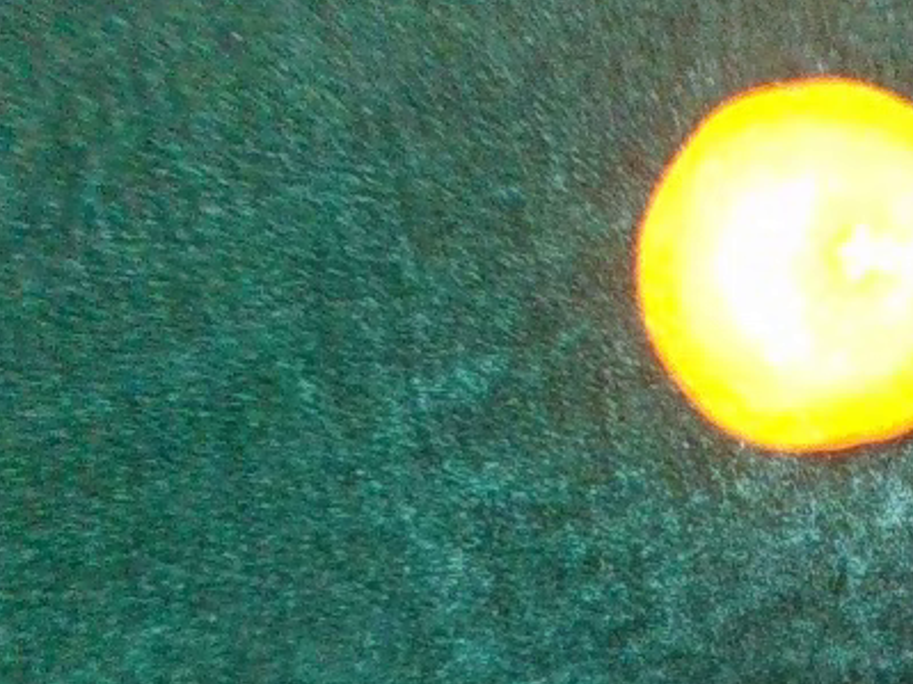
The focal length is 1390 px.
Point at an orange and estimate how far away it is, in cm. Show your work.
Location: (824, 250)
Edge pixels: (823, 78), (823, 449)
Span in the image = 449 - 78 = 371 px
Actual span: about 7.3 cm
Distance from the camera = focal length * actual span / span in the image = 1390 * 7.3 / 371 = 27.4 cm
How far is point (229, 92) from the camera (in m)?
0.300
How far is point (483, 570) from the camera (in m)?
0.314
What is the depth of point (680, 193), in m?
0.271
